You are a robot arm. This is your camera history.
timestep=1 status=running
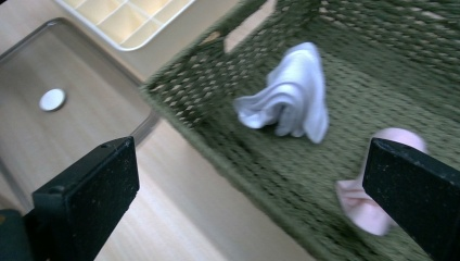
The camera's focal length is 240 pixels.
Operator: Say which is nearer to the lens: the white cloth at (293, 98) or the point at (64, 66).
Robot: The white cloth at (293, 98), it seems.
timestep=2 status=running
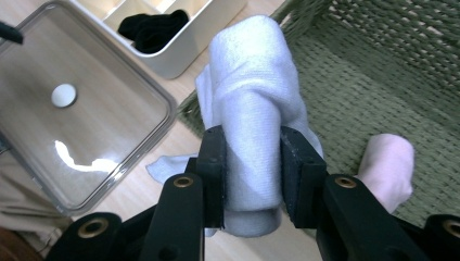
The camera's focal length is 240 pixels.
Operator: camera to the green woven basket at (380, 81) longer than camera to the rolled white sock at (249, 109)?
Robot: yes
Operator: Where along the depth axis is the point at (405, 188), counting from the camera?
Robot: Maybe 24.5 centimeters.
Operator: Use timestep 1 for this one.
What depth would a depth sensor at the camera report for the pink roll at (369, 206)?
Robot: 20.3 centimeters from the camera.
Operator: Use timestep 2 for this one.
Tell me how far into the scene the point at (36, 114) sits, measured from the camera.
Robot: Somewhere near 33.9 centimeters.
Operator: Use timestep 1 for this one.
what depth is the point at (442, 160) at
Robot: It's about 24.2 centimeters away.
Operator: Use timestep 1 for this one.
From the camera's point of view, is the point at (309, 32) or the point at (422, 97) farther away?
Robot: That would be the point at (309, 32).
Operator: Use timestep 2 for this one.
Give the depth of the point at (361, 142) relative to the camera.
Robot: Approximately 29.7 centimeters.
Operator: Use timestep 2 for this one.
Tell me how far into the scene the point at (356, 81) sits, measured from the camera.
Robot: The camera is 31.7 centimeters from the point at (356, 81).
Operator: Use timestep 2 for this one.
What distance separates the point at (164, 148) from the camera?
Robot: Around 31.6 centimeters.
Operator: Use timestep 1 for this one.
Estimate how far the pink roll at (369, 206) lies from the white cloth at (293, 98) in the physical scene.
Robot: I'd say 11.5 centimeters.
